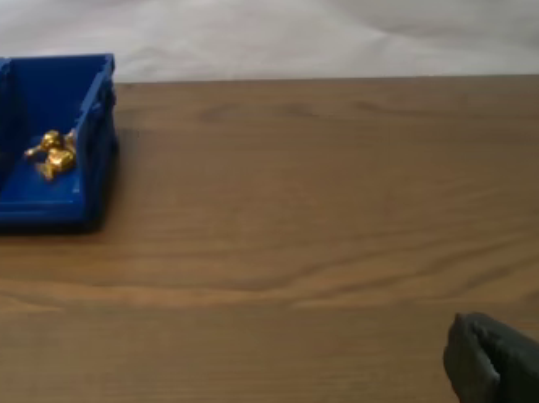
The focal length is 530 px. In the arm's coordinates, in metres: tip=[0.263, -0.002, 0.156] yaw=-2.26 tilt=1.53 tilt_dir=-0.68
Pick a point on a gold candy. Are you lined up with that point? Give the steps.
Gold candy: at (50, 154)
Going straight down, the gripper lands: below the image
Error right in the image ≈ -0.146 m
Error up in the image ≈ 0.317 m
Image right, in the arm's axes = (cos(yaw), sin(yaw)) = (cos(-2.26), sin(-2.26)) = (-0.636, -0.772)
Image up, in the arm's axes = (-sin(yaw), cos(yaw)) = (0.772, -0.636)
Move = error right × image right + error up × image up = -0.146 × (-0.636, -0.772) + 0.317 × (0.772, -0.636) = (0.338, -0.089) m
Target = tip + move = (0.263, -0.002) + (0.338, -0.089) = (0.601, -0.091) m
Distance to move = √(0.338² + (-0.089)²) = 0.350 m
Lined up (within 0.02 m)? 0.350 ≥ 0.02, so no
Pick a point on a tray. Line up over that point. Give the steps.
Tray: at (97, 115)
Going straight down, the gripper lands: below the image
Error right in the image ≈ -0.092 m
Error up in the image ≈ 0.289 m
Image right, in the arm's axes = (cos(yaw), sin(yaw)) = (cos(-2.26), sin(-2.26)) = (-0.636, -0.772)
Image up, in the arm's axes = (-sin(yaw), cos(yaw)) = (0.772, -0.636)
Move = error right × image right + error up × image up = -0.092 × (-0.636, -0.772) + 0.289 × (0.772, -0.636) = (0.282, -0.113) m
Target = tip + move = (0.263, -0.002) + (0.282, -0.113) = (0.545, -0.115) m
Distance to move = √(0.282² + (-0.113)²) = 0.304 m
Lined up before the move (within 0.02 m)? 0.304 ≥ 0.02, so no
